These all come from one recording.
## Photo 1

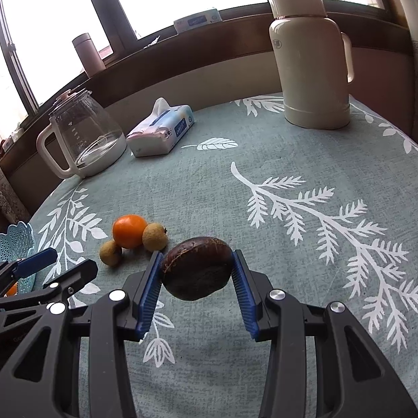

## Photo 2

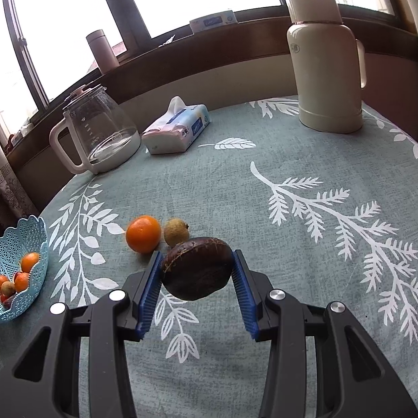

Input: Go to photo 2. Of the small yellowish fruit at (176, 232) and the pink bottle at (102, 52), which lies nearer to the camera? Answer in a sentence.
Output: I'd say the small yellowish fruit.
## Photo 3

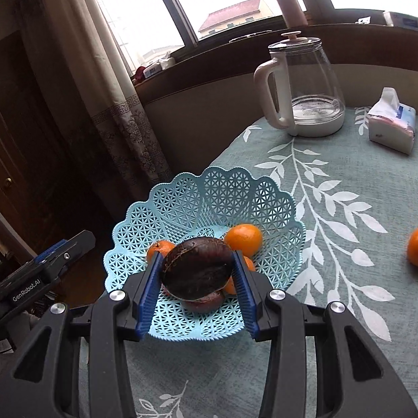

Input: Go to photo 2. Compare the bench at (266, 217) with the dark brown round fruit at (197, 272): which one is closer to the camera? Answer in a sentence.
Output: The dark brown round fruit sits closer.
